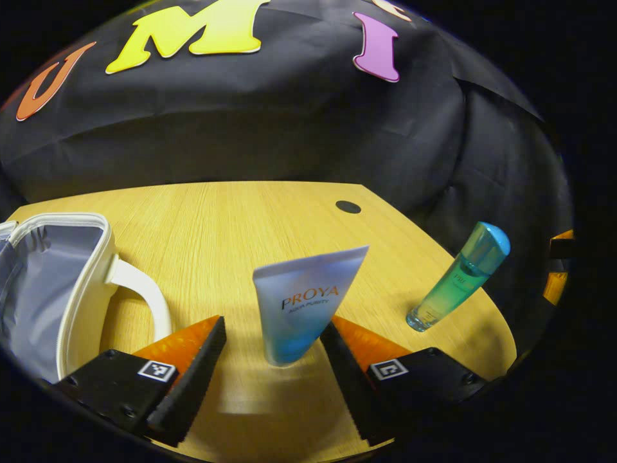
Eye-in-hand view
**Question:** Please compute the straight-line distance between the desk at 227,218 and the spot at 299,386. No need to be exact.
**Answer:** 261 mm

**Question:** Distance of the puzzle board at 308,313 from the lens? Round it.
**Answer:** Not found

